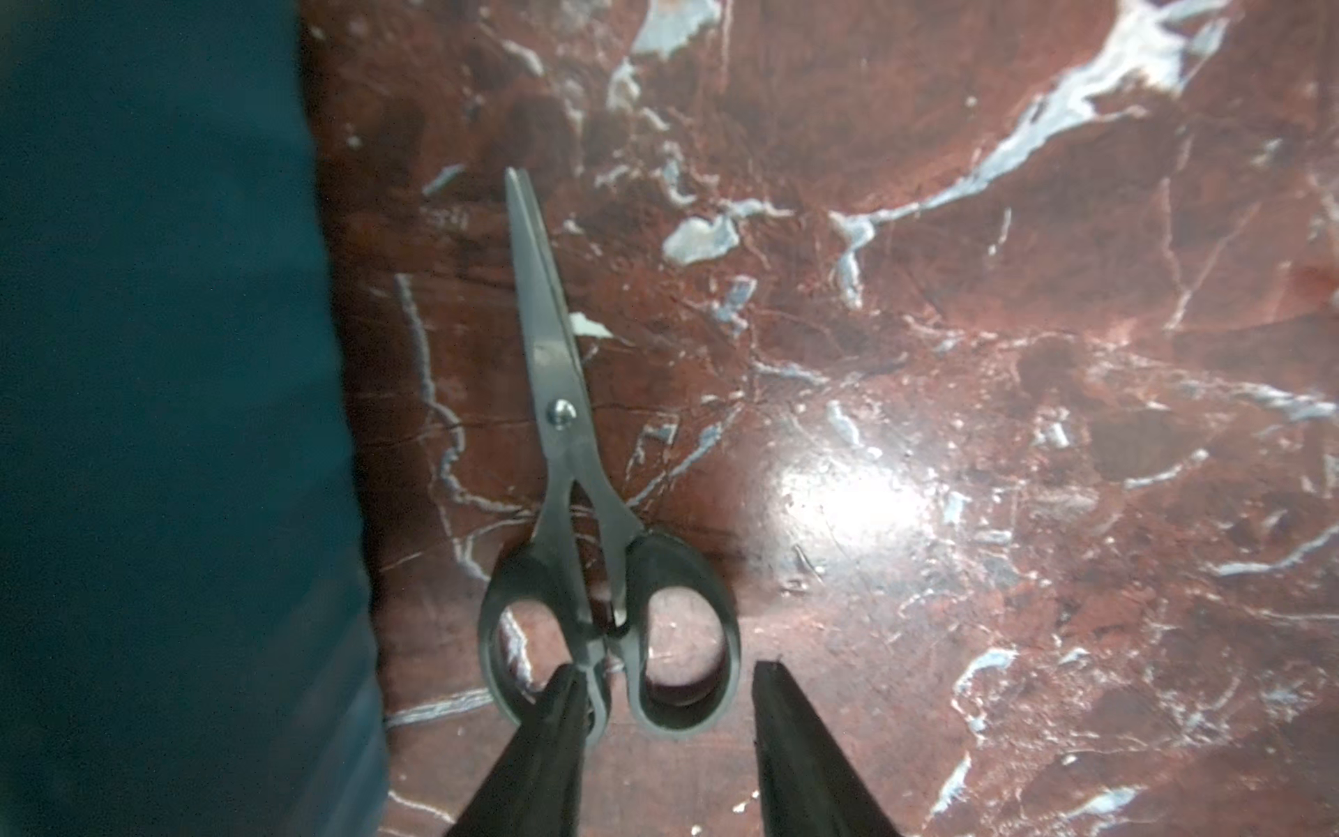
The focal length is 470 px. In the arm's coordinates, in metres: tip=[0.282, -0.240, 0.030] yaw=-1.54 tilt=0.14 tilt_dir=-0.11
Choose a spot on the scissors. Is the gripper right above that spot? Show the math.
Scissors: pixel (653, 562)
Where the gripper would land: (667, 623)
Gap right in the image: about -0.002 m
Gap up in the image: about 0.019 m
Image right, in the arm's axes = (cos(yaw), sin(yaw)) = (cos(-1.54), sin(-1.54)) = (0.031, -1.000)
Image up, in the arm's axes = (-sin(yaw), cos(yaw)) = (1.000, 0.031)
Move = gap right * image right + gap up * image up = -0.002 * (0.031, -1.000) + 0.019 * (1.000, 0.031) = (0.019, 0.003) m
Goal = tip + move = (0.282, -0.240) + (0.019, 0.003) = (0.301, -0.237) m
Length of the move = sqrt(0.019^2 + 0.003^2) = 0.019 m
Lined up (within 0.02 m)? 0.019 < 0.02, so yes
